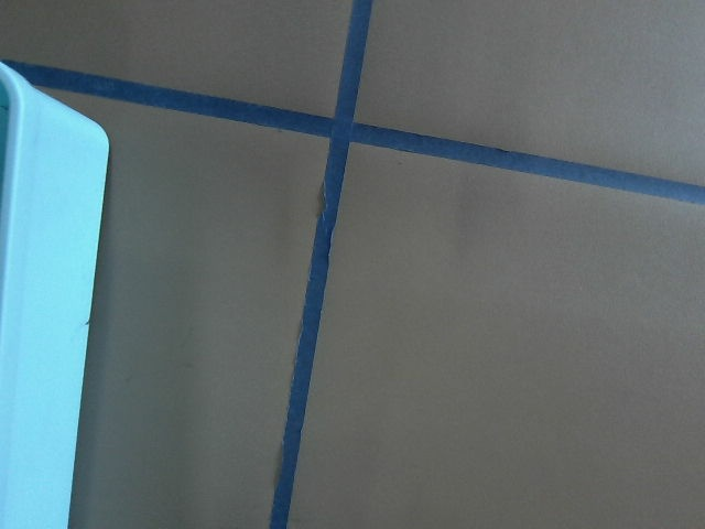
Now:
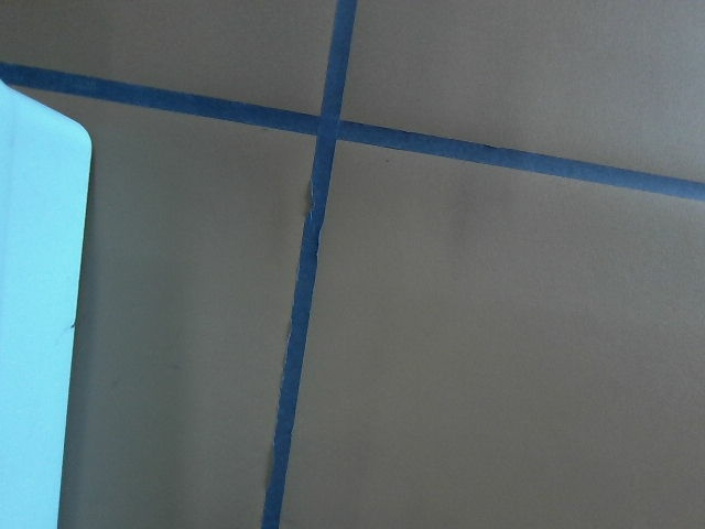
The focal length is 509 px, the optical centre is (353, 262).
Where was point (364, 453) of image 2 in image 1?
[372, 454]
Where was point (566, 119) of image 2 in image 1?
[578, 124]
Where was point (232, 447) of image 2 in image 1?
[242, 446]
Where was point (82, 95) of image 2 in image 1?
[100, 95]
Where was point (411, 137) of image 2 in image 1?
[423, 140]
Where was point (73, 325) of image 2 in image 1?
[87, 322]
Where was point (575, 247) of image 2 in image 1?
[585, 251]
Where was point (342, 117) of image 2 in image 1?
[355, 119]
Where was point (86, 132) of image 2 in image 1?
[104, 132]
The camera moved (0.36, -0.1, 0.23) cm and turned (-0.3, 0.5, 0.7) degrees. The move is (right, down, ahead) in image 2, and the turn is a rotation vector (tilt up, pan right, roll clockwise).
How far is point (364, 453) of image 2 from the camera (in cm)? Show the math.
Match in image 1: (372, 454)
Lens distortion: small
With the camera's turn undone = (372, 454) rotated by (0.3, -0.5, -0.7) degrees = (370, 451)
Shift in x = 370 - 364 = 6 px, too small to triangulate
Estimated depth ≈ 29.6 cm
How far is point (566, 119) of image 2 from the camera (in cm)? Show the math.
Match in image 1: (578, 124)
Lens distortion: small
With the camera's turn undone = (578, 124) rotated by (0.3, -0.5, -0.7) degrees = (571, 119)
Shift in x = 571 - 566 = 5 px, too small to triangulate
Estimated depth ≈ 28.2 cm
